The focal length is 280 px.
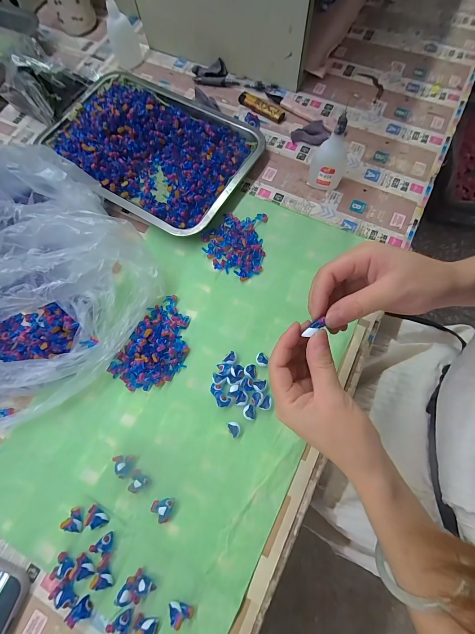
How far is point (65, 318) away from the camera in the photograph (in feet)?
1.11

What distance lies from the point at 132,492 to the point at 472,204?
1.42m

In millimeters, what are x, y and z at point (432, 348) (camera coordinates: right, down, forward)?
(261, 42, 379)

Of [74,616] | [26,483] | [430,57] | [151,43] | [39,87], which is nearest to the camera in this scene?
[74,616]

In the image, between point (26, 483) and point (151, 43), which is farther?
point (151, 43)

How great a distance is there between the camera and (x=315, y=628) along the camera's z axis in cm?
82.6

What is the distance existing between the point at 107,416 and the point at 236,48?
2.059ft

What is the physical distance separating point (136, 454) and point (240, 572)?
152 millimetres

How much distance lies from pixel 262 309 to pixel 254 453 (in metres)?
0.16

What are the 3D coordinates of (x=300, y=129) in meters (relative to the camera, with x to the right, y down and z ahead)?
(0.094, -0.282, 0.424)

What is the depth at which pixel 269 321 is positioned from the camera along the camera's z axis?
350 millimetres

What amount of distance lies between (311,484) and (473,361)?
209 millimetres

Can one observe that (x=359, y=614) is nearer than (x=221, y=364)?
No

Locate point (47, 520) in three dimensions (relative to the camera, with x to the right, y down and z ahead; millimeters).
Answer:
(-198, 212, 295)

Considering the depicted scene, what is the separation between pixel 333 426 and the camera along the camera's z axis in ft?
0.67

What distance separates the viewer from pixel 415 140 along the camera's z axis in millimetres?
426

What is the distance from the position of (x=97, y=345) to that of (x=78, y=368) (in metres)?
0.03

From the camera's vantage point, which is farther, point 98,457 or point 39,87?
point 39,87

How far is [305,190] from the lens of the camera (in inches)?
15.98

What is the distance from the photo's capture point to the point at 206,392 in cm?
32.6

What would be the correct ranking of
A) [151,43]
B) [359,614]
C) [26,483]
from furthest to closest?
[359,614] > [151,43] > [26,483]

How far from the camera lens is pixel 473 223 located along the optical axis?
1.16 m

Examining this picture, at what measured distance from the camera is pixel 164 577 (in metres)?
0.27
